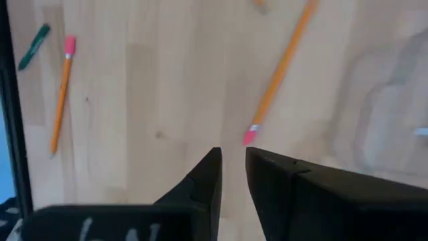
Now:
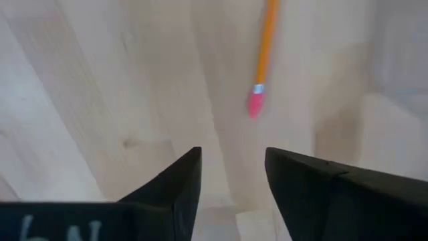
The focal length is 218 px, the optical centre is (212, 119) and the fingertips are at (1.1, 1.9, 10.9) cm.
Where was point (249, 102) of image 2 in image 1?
[245, 134]
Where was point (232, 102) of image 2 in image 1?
[234, 131]
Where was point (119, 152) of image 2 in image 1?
[151, 139]
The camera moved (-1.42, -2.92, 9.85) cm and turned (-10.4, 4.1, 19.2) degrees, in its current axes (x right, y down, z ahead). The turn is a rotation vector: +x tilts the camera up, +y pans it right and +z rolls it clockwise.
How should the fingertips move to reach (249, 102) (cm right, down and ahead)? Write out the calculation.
Same point in image 1: (245, 134)
Lens distortion: small
Without the rotation = (245, 134) rotated by (10.4, -4.1, -19.2) degrees = (226, 86)
Shift in x = 226 − 249 = -23 px
Pixels from centre = 226 − 212 = 14 px
Depth = (focal length × move right − pixels from centre × move ahead) ÷ shift = (218 × (-1.42) − 14 × 9.85) ÷ (-23) = (-309.56 − 137.9) ÷ (-23) = -447.46 ÷ (-23) = 19.5 cm
Right of the camera = (x − centre x) × depth ÷ focal length = (249 − 212) × 19.5 ÷ 218 = 3.3 cm
Down from the camera = (y − centre y) × depth ÷ focal length = (102 − 119) × 19.5 ÷ 218 = -1.5 cm
From the fingertips = (right, down, depth) − fingertips = (3.3, -1.5, 19.5) − (1.1, 1.9, 10.9) = (2.2, -3.4, 8.6) cm
If I closed now, would that point be between the fingertips? no
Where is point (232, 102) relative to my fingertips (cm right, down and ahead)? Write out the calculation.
Same point in image 1: (234, 131)
Lens distortion: small
Without the rotation = (234, 131) rotated by (10.4, -4.1, -19.2) degrees = (215, 87)
Shift in x = 215 − 232 = -17 px
Pixels from centre = 215 − 212 = 3 px
Depth = (focal length × move right − pixels from centre × move ahead) ÷ shift = (218 × (-1.42) − 3 × 9.85) ÷ (-17) = (-309.56 − 29.55) ÷ (-17) = -339.11 ÷ (-17) = 19.9 cm
Right of the camera = (x − centre x) × depth ÷ focal length = (232 − 212) × 19.9 ÷ 218 = 1.8 cm
Down from the camera = (y − centre y) × depth ÷ focal length = (102 − 119) × 19.9 ÷ 218 = -1.6 cm
From the fingertips = (right, down, depth) − fingertips = (1.8, -1.6, 19.9) − (1.1, 1.9, 10.9) = (0.7, -3.5, 9.0) cm
If I closed now, would that point be between the fingertips? no
